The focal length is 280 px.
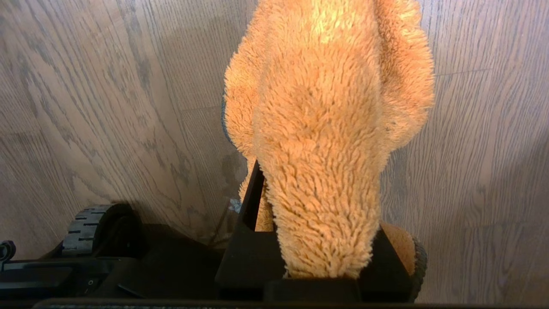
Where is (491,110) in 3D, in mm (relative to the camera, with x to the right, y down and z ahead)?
(373, -70, 469)

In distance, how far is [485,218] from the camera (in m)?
0.558

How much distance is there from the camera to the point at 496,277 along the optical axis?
611 mm

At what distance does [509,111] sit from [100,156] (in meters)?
0.728

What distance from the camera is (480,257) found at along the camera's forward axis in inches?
23.28

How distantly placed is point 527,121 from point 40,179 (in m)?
0.895

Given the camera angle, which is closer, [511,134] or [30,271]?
[30,271]

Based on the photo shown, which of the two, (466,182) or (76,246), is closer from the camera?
(76,246)

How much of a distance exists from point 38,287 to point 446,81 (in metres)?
0.654

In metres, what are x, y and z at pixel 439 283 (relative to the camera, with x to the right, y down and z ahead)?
(0.377, 0.302, 0.622)

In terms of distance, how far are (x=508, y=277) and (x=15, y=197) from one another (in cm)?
106.0

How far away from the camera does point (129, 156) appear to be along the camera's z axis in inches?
19.78

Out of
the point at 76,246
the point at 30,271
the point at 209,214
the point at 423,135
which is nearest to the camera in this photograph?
the point at 30,271

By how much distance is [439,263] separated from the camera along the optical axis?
0.600 m

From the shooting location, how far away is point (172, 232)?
1.869 ft

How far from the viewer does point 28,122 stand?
1.568 feet

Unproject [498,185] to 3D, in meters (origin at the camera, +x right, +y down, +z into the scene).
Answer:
(0.433, 0.065, 0.528)

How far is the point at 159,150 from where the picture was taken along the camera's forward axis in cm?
49.7

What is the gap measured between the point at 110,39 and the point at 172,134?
0.171 m

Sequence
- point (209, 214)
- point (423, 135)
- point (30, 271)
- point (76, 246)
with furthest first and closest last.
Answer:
1. point (209, 214)
2. point (423, 135)
3. point (76, 246)
4. point (30, 271)

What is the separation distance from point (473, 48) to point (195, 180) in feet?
1.693

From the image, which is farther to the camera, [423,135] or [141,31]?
[423,135]

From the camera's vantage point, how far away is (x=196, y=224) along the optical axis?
56.0 centimetres
